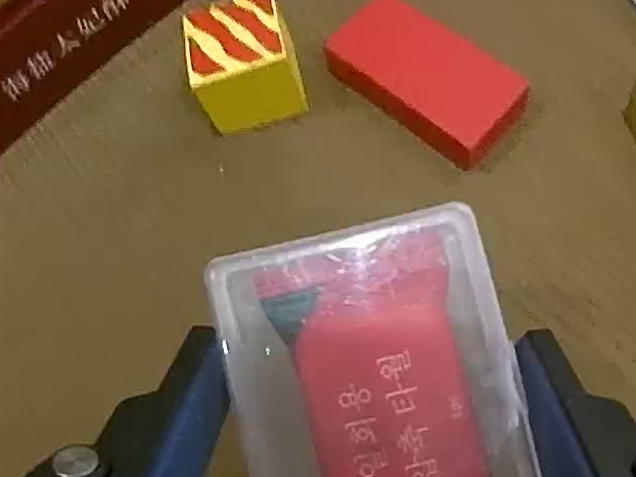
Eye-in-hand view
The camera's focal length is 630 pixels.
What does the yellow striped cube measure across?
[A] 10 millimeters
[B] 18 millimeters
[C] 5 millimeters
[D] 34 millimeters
[D]
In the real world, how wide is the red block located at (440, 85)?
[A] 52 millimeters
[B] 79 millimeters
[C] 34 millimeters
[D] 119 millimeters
[C]
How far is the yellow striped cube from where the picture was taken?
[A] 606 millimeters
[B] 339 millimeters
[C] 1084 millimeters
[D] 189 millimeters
[D]
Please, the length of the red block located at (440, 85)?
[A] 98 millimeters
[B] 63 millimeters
[B]
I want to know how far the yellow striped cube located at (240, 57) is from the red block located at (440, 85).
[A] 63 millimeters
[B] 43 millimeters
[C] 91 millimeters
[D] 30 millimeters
[A]
